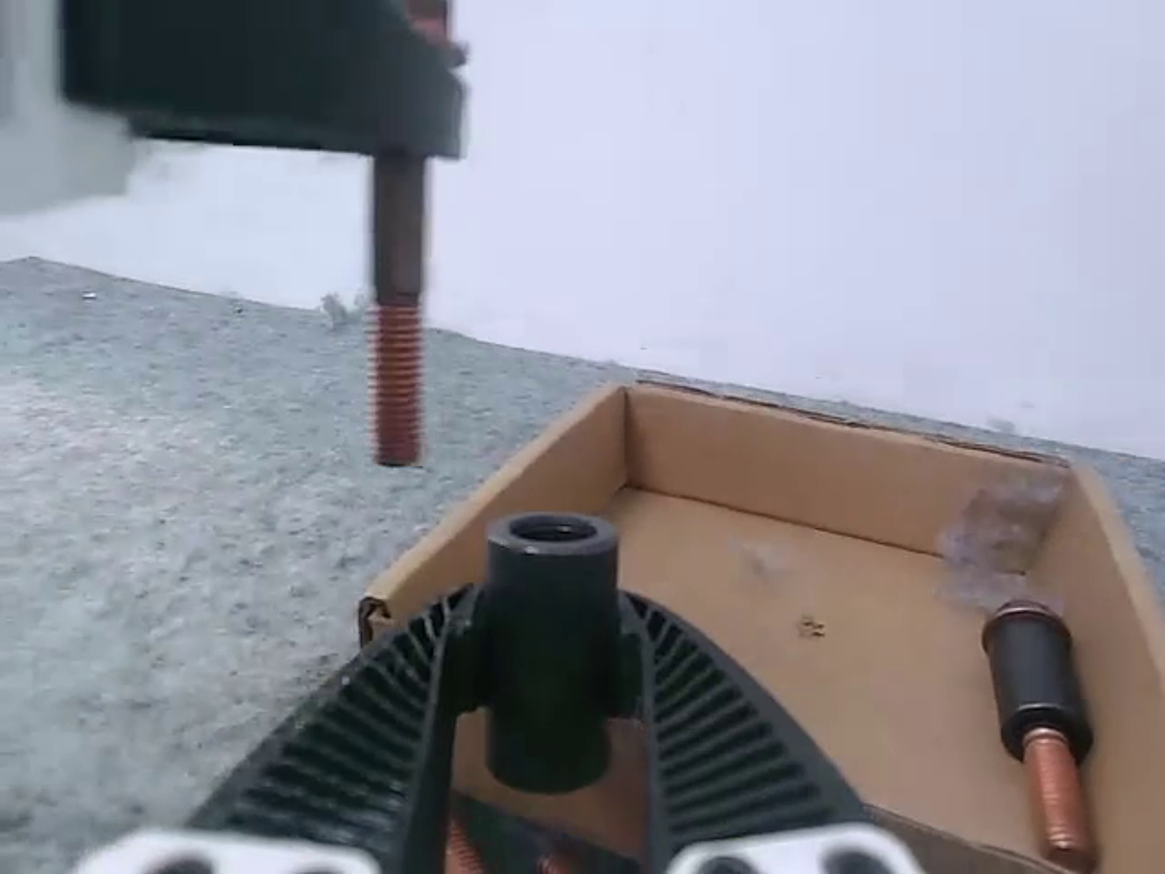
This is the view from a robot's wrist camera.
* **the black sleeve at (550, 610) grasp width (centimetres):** 2
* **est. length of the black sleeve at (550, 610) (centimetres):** 4
